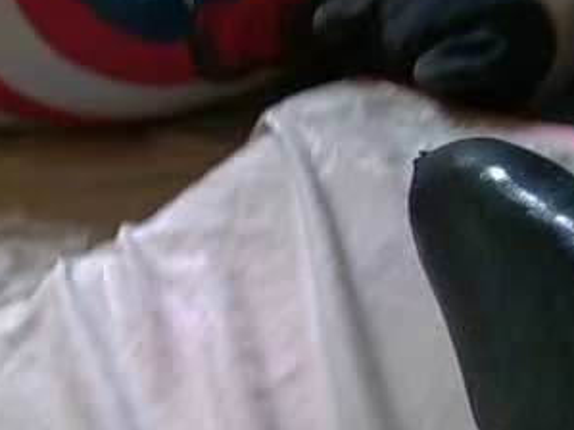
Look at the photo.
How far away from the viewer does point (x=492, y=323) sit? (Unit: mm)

About 81 millimeters.

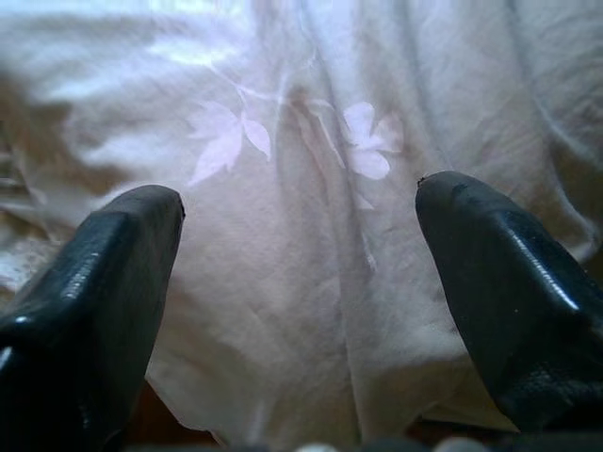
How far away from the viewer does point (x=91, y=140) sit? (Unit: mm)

About 217 millimeters.

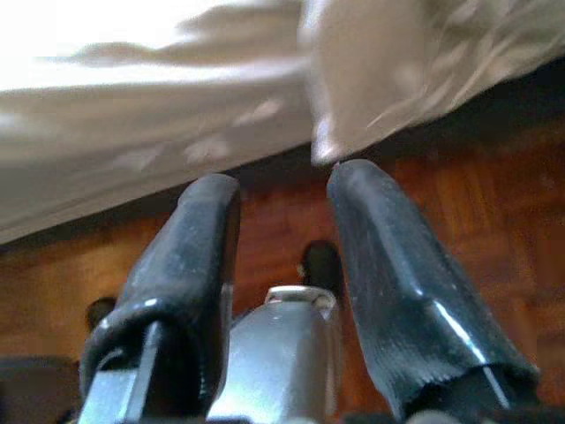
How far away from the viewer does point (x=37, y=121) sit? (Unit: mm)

About 252 millimeters.

